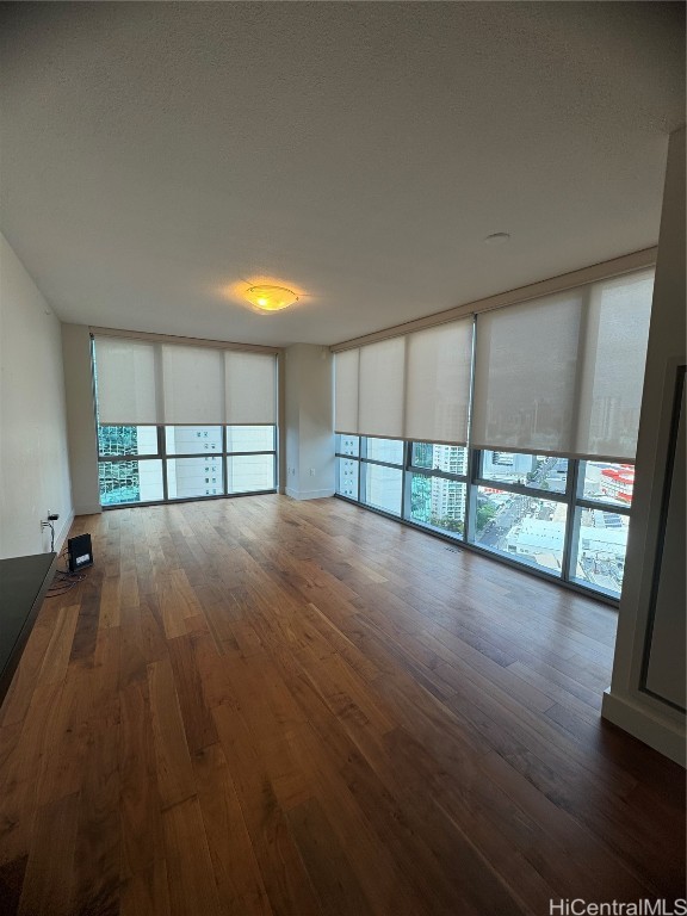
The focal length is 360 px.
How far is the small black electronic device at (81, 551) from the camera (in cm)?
346.5
